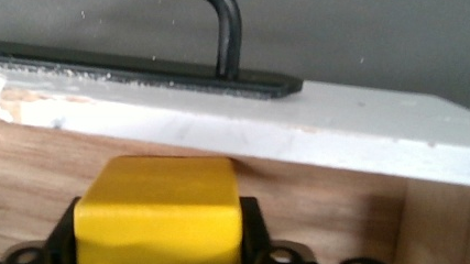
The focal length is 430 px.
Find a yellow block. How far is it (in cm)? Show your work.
Location: (156, 223)
Opposite edges: (77, 246), (239, 246)
Size in the image = 239 − 77 = 162 px
Real size ≈ 4.5 cm
Distance from the camera = focal length × real size ÷ size in the image = 430 × 4.5 ÷ 162 = 11.9 cm
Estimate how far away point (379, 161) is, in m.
0.105
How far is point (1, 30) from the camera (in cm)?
29.1
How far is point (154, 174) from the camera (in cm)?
14.3
